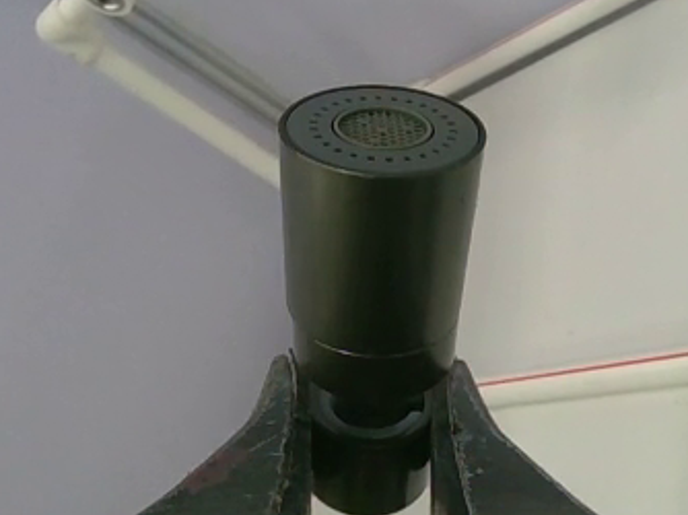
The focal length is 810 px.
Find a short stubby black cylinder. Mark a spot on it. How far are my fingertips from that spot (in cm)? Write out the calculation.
Where the fingertips would meet: at (385, 378), depth ~ 14.9 cm
Short stubby black cylinder: at (380, 159), depth ~ 10.3 cm
Forward = object depth - fingertip depth = 10.3 - 14.9 = -4.6 cm
Right of the fingertips ~ 0.0 cm
Down from the fingertips ~ -3.4 cm
Distance = sqrt(forward**2 + right**2 + down**2) = sqrt((-4.6)**2 + 0.0**2 + (-3.4)**2) = 5.7 cm
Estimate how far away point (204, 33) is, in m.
0.941
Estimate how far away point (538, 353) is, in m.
0.634
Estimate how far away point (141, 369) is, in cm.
83.4
